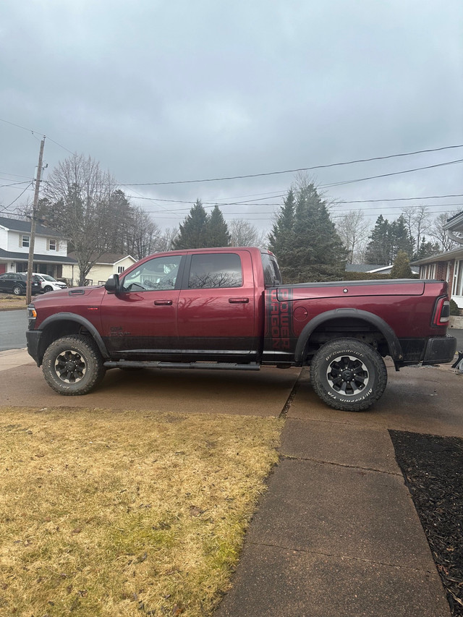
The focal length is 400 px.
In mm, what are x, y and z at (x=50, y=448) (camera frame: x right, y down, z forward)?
(-1629, 1255, 3574)

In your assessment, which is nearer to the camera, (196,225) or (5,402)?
(5,402)

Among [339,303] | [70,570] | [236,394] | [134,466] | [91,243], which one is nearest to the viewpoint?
[70,570]

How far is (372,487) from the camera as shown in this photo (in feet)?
9.62

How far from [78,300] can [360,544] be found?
14.6ft

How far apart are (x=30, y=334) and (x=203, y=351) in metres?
2.45

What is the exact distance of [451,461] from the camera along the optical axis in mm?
3363

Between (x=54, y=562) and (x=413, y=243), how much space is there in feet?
250

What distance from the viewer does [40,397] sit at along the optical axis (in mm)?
5395

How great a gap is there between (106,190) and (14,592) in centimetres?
2967

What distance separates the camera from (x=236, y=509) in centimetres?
261

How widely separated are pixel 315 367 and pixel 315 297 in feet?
2.71

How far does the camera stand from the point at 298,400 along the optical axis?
5.22 metres

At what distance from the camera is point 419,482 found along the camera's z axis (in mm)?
2998

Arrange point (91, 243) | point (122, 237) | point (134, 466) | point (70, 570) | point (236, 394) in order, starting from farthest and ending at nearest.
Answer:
point (122, 237)
point (91, 243)
point (236, 394)
point (134, 466)
point (70, 570)

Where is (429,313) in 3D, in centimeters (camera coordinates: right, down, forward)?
(222, 6, 446)

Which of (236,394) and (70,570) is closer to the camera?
(70,570)

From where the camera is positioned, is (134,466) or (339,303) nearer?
(134,466)

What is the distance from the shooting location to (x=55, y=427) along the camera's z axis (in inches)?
162

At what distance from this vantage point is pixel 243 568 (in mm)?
2082

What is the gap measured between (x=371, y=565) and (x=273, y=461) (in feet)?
4.24

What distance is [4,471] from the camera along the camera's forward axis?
3.11 meters

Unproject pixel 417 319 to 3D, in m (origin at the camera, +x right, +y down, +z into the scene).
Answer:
(2.10, 0.12, 4.48)
